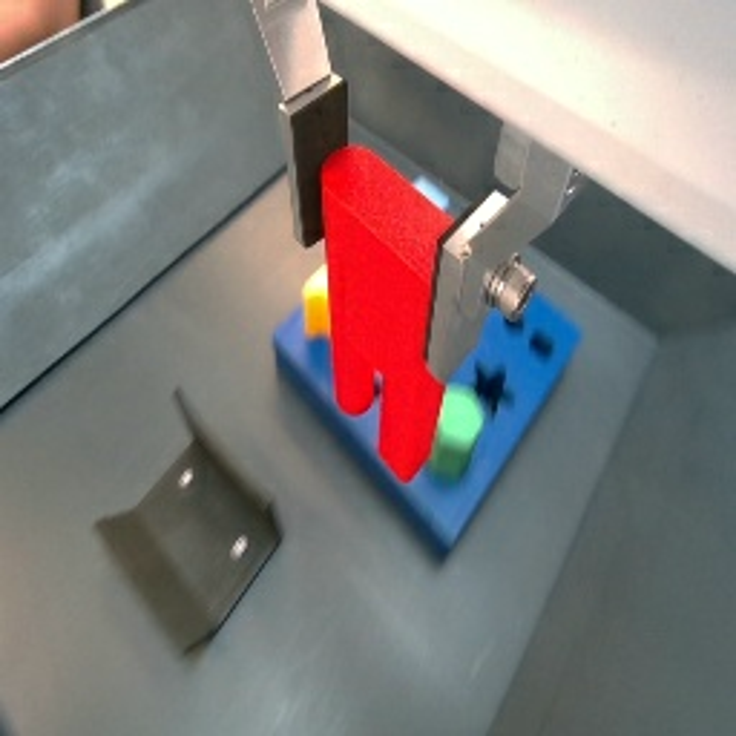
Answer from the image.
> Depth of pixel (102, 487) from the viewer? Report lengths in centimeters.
around 43.0 cm
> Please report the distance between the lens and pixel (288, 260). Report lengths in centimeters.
around 55.8 cm
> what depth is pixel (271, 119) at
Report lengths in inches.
around 24.2 in
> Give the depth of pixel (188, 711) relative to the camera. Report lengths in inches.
around 14.0 in
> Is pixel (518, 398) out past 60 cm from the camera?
no
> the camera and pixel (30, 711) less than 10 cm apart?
no
